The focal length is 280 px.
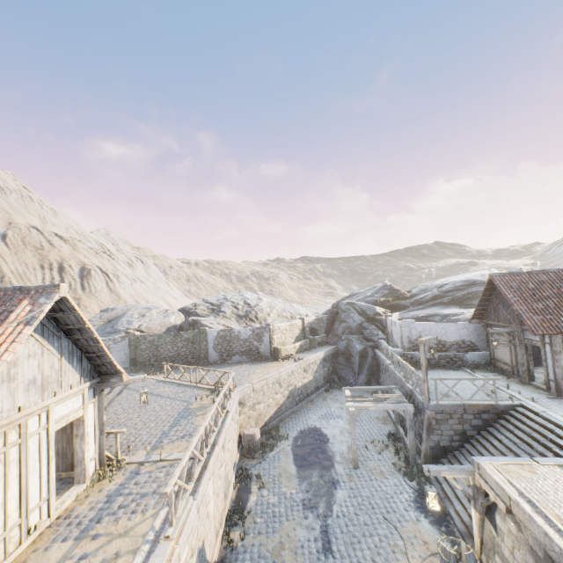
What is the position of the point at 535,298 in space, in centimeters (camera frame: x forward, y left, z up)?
(1454, -1311, -89)

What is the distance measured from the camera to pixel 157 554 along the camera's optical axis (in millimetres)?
5957

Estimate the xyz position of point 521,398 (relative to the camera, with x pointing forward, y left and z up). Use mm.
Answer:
(13008, -11077, -5427)

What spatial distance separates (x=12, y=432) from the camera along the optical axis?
21.1ft

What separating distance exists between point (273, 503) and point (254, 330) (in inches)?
571

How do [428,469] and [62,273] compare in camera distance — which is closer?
[428,469]

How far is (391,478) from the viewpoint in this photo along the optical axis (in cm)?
1314

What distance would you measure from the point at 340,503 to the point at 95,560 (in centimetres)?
920

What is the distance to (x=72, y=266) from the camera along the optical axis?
166ft

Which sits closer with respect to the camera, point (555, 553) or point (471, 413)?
point (555, 553)

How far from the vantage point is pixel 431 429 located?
13234mm

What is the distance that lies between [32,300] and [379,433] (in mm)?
18404

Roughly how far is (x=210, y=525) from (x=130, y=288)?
2157 inches

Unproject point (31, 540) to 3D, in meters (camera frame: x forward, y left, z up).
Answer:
(6.66, 5.92, -6.13)

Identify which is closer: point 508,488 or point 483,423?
point 508,488

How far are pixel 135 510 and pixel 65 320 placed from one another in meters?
5.41

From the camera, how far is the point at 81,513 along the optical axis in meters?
7.52

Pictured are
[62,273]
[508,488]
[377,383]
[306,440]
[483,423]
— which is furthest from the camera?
[62,273]

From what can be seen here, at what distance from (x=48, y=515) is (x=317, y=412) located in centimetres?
1688

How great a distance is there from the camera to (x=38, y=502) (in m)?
6.98

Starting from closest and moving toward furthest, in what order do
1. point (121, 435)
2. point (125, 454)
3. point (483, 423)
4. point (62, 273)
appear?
1. point (125, 454)
2. point (121, 435)
3. point (483, 423)
4. point (62, 273)

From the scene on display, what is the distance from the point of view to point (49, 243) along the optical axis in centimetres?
5466

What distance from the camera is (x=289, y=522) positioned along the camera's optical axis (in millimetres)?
10938
